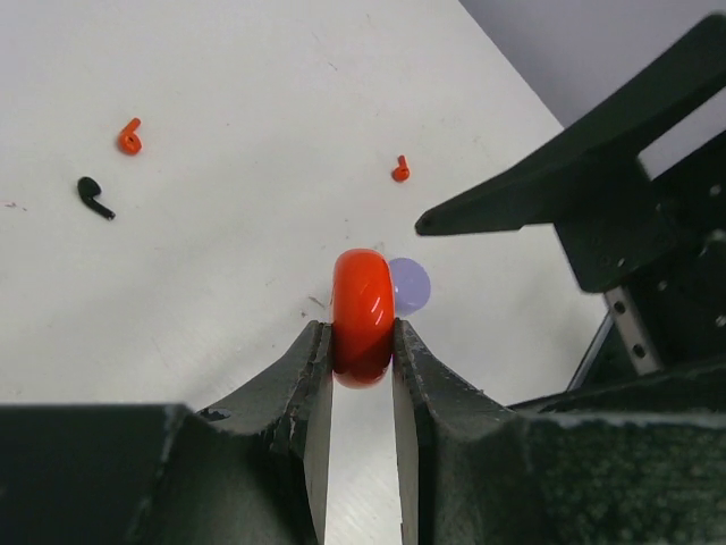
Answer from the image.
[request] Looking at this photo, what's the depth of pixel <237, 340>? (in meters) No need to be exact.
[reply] 0.32 meters.
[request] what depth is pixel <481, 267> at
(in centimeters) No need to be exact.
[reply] 46 centimeters.
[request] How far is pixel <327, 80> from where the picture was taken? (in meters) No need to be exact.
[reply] 0.46 meters.
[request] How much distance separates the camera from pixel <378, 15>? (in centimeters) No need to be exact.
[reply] 54 centimeters.
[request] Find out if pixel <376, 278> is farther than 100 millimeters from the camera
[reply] Yep.
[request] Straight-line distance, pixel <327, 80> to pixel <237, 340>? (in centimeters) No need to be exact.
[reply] 29 centimeters.
